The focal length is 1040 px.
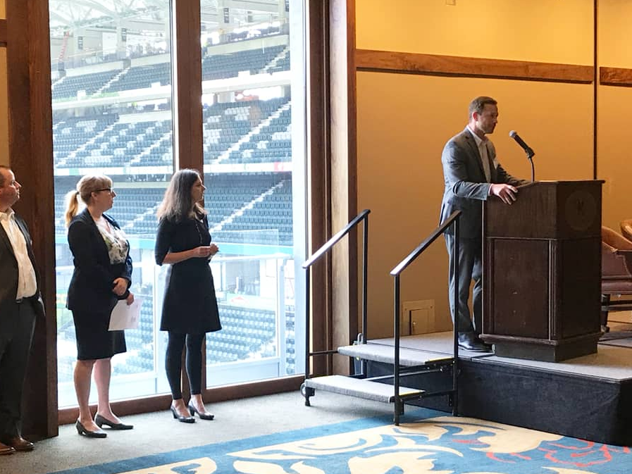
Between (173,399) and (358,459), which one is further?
(173,399)

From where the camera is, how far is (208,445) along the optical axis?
5207 mm

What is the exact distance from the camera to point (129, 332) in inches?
237

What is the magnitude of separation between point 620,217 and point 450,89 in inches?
81.3

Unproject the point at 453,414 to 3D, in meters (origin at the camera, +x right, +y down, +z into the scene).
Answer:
(0.78, 1.00, 5.81)

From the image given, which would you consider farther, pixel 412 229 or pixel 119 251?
pixel 412 229

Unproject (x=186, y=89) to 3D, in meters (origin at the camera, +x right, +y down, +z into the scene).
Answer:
(-0.77, -0.88, 6.20)

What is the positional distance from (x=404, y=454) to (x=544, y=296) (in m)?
1.18

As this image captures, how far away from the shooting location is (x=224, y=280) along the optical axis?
640cm

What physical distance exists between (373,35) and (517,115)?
4.63ft

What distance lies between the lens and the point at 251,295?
650cm

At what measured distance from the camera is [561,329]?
5.42 metres

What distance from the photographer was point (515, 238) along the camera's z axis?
5.55 meters

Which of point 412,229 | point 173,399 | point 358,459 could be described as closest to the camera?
point 358,459

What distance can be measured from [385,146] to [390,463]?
2676 millimetres

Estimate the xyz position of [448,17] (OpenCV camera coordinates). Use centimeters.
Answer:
(92, -152, 717)

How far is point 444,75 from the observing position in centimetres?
713

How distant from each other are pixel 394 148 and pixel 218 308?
5.66ft

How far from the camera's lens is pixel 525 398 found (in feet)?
17.9

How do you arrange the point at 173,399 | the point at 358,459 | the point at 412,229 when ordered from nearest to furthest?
the point at 358,459 < the point at 173,399 < the point at 412,229

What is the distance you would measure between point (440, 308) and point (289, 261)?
1.18m

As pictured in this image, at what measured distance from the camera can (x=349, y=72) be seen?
662 centimetres

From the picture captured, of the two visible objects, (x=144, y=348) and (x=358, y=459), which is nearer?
(x=358, y=459)
